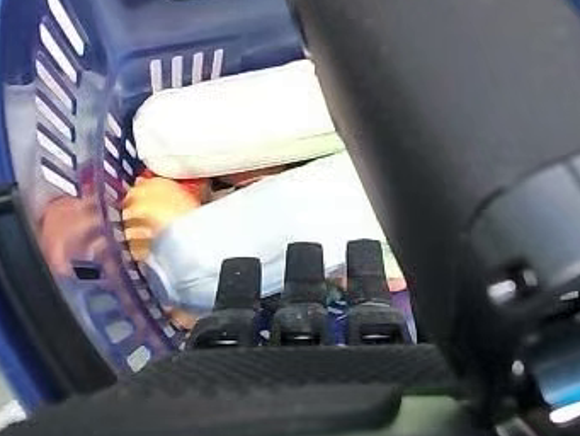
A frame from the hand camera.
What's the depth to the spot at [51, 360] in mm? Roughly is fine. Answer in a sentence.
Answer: Looking through the camera, the spot at [51, 360] is about 163 mm away.
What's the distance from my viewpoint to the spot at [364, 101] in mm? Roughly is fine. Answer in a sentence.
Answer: The range from the camera to the spot at [364, 101] is 68 mm.
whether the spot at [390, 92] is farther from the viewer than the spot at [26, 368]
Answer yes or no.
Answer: No.
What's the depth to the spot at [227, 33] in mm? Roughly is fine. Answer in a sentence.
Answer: The z-distance from the camera to the spot at [227, 33] is 350 mm.
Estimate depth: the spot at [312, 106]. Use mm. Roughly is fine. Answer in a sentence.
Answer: Looking through the camera, the spot at [312, 106] is about 379 mm away.
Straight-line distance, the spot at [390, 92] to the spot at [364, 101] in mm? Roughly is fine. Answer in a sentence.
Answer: The direct distance between the spot at [390, 92] and the spot at [364, 101] works out to 5 mm.
